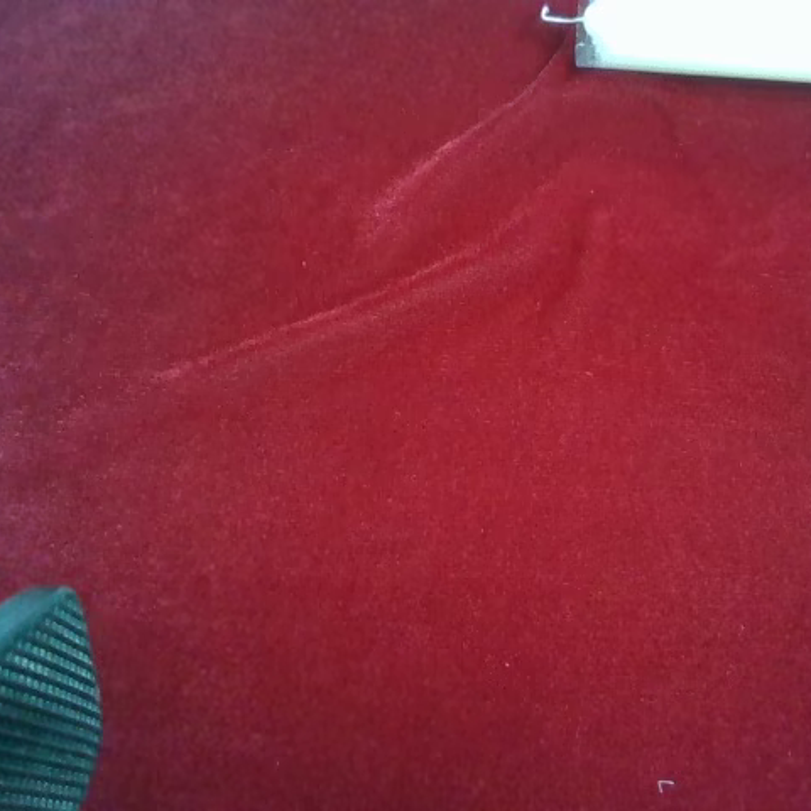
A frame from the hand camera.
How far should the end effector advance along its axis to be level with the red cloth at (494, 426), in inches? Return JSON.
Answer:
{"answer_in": 11.2}
